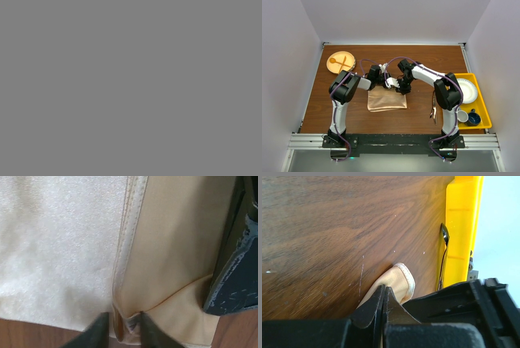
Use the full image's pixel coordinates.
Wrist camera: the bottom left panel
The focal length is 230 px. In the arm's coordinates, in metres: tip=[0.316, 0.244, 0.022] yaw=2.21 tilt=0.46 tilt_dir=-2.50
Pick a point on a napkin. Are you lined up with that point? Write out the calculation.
Napkin: pixel (127, 323)
Spot straight below the gripper: (124, 313)
Error right in the picture ≈ 0.003 m
Error up in the picture ≈ -0.008 m
Picture right, in the arm's axes = (cos(yaw), sin(yaw)) = (cos(2.21), sin(2.21)) = (-0.597, 0.803)
Picture up, in the arm's axes = (-sin(yaw), cos(yaw)) = (-0.803, -0.597)
Move = error right × picture right + error up × picture up = 0.003 × (-0.597, 0.803) + (-0.008) × (-0.803, -0.597) = (0.005, 0.007) m
Goal = tip + move = (0.316, 0.244) + (0.005, 0.007) = (0.321, 0.251) m
Length of the move = √(0.005² + 0.007²) = 0.009 m
Lined up (within 0.02 m)? 0.009 < 0.02, so yes
